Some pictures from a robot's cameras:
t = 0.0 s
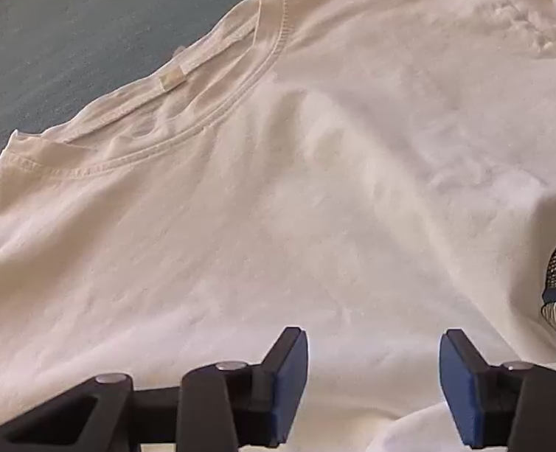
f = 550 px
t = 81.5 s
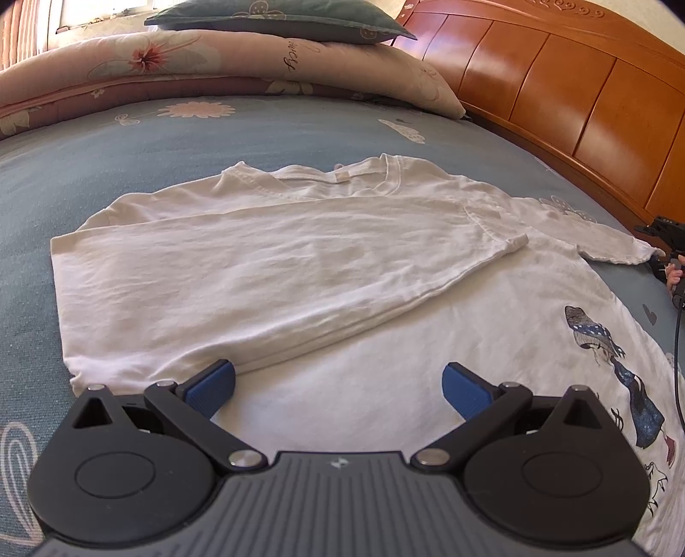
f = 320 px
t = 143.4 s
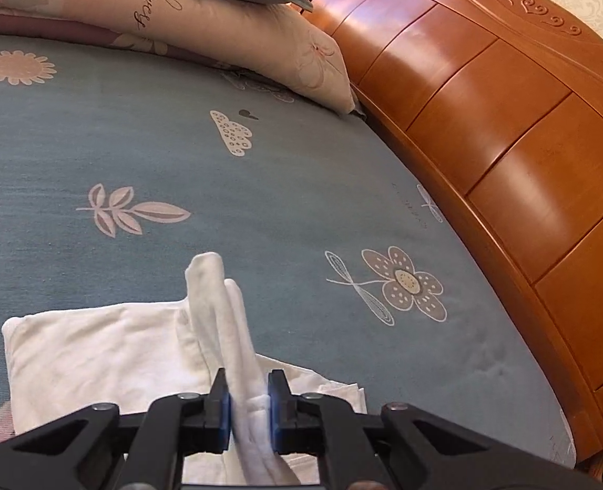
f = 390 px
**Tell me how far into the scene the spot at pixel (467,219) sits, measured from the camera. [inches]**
33.1 in.

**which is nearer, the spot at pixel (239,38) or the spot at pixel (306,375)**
The spot at pixel (306,375).

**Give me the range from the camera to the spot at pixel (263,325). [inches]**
14.8 in.

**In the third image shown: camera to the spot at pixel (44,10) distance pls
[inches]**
20.6 in.

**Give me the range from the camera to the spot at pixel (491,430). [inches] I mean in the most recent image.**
17.5 in.

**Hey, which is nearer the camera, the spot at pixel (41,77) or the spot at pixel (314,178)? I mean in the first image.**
The spot at pixel (314,178).

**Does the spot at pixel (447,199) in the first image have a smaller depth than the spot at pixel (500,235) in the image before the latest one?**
Yes.

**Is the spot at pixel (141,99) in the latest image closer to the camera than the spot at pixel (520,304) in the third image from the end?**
No.

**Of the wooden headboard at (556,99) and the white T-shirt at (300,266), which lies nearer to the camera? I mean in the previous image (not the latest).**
The white T-shirt.

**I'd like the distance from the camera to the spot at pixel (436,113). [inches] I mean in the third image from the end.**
10.5 in.

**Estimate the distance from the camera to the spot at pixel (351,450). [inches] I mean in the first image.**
7.7 in.

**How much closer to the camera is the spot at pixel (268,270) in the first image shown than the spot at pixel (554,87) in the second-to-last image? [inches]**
16.0 in.

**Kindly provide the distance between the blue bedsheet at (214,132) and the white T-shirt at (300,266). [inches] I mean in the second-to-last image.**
12.1 in.

